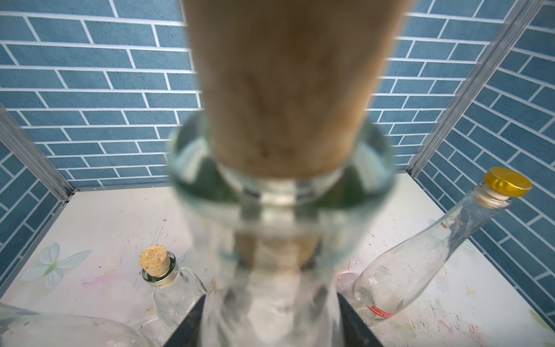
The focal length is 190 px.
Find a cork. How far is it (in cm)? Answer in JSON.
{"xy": [155, 259], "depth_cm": 17.8}
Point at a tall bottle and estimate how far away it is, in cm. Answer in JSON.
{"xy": [396, 277], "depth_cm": 27.7}
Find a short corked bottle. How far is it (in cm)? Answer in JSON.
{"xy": [180, 289], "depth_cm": 20.8}
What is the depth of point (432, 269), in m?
0.245
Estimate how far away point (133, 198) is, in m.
0.549
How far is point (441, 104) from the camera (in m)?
0.592
